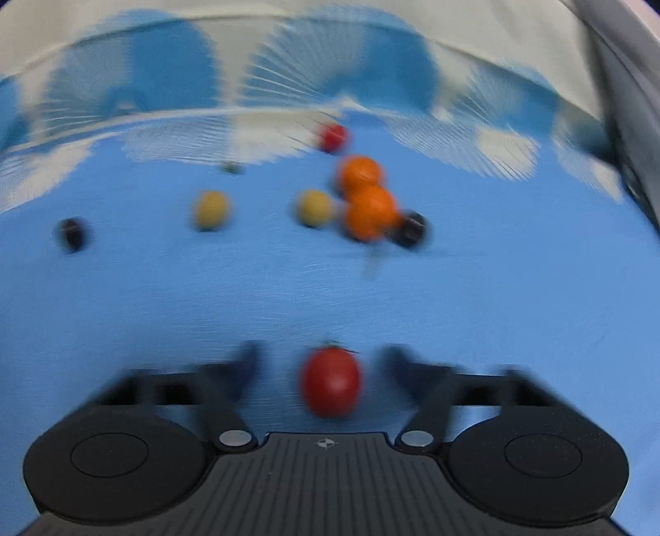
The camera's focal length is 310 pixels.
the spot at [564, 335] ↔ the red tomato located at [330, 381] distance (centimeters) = 18
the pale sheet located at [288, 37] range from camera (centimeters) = 29
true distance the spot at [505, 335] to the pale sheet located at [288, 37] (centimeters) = 39
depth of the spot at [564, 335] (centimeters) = 17
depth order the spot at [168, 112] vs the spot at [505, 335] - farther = spot at [168, 112]
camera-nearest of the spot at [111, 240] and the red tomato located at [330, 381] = red tomato located at [330, 381]
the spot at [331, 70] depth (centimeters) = 33
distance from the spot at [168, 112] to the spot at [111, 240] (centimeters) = 22
